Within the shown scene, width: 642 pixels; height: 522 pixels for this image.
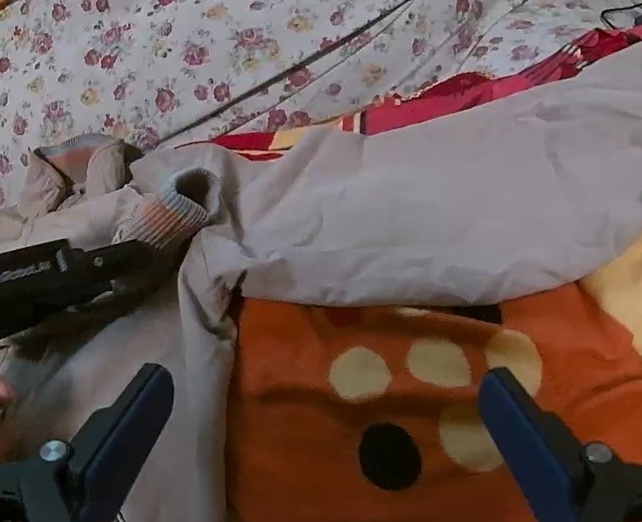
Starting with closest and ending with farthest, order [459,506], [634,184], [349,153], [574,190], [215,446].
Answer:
[459,506] < [215,446] < [634,184] < [574,190] < [349,153]

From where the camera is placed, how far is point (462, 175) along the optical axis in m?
0.261

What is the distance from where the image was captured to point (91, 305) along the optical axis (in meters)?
0.214

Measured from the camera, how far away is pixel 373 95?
407 millimetres

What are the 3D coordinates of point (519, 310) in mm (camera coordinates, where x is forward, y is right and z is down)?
(190, 107, 27)

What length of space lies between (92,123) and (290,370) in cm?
39.1

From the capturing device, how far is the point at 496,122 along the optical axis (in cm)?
27.1

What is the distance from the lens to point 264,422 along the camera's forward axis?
17.3 centimetres

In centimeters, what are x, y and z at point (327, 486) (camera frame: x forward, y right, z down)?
(15.0, 0.3, 9.8)

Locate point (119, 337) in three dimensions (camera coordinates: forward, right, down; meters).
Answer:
(0.211, -0.122, 0.046)

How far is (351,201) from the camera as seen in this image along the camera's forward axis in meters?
0.275

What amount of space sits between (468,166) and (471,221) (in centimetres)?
5.5

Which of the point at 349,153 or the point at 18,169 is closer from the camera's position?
the point at 349,153

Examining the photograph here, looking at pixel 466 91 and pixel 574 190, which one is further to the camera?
pixel 466 91

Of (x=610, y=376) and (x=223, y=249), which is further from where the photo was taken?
(x=223, y=249)

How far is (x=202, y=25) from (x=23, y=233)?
1.013 ft

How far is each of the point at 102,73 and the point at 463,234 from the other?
43.2cm

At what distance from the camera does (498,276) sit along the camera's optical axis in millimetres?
199

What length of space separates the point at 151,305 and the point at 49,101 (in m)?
0.363

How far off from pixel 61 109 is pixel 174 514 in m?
0.463

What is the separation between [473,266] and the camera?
0.208 meters

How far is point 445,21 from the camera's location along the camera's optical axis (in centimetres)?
37.5

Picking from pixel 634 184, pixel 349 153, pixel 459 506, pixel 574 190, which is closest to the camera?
pixel 459 506
